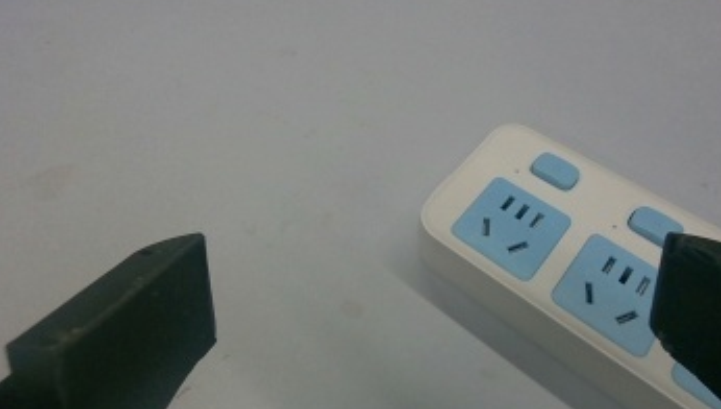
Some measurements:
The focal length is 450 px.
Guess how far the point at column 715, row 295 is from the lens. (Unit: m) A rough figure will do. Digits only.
0.07
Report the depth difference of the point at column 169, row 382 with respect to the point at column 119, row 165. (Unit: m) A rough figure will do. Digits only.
-0.16
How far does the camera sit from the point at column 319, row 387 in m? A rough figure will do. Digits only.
0.17
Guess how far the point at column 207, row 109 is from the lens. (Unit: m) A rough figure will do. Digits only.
0.26
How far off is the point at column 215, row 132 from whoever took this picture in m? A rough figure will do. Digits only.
0.25
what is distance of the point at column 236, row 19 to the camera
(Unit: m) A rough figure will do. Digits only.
0.31
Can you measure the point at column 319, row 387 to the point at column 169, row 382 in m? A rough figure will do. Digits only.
0.10
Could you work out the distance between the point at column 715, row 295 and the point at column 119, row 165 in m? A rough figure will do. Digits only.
0.25
